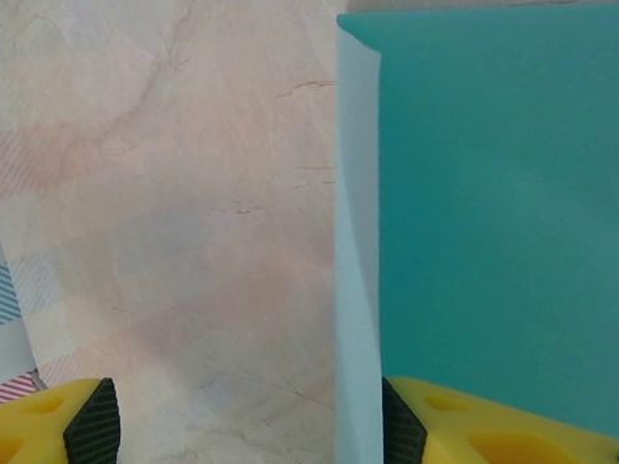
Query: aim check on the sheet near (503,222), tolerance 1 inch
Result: no
